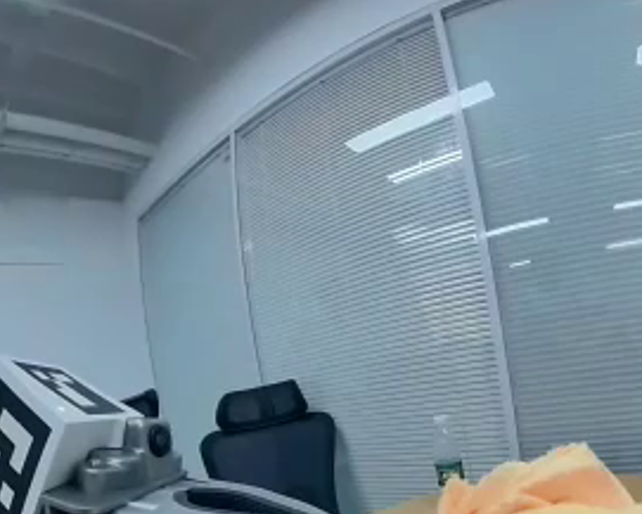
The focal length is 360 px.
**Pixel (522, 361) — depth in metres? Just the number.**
0.910

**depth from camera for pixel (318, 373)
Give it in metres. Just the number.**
1.410

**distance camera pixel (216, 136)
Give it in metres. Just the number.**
2.182

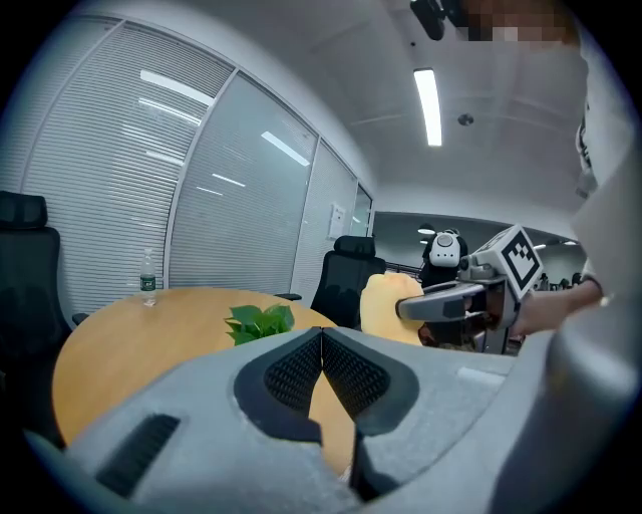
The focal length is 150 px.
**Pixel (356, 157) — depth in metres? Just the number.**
2.382

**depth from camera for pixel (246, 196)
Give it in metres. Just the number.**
1.058

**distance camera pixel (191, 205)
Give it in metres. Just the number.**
0.753

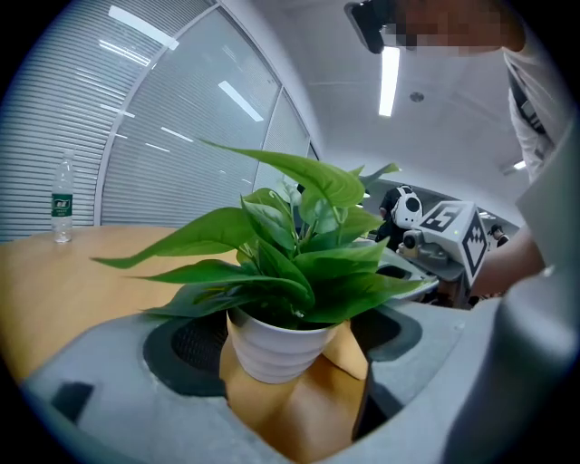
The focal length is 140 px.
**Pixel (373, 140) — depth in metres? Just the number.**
2.610

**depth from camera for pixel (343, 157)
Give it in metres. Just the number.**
2.961

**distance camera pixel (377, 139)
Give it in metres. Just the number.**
2.559

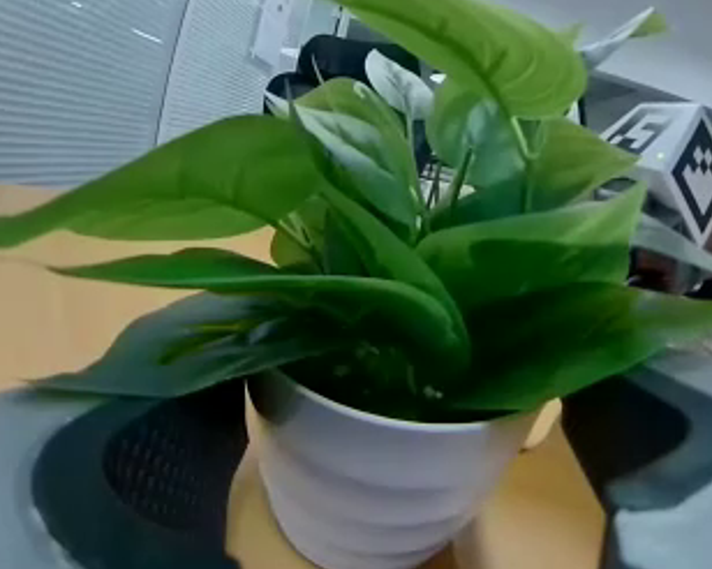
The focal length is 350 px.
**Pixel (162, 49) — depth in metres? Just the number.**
0.908

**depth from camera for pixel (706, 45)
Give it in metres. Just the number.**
1.786

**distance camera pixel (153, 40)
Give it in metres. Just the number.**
0.853

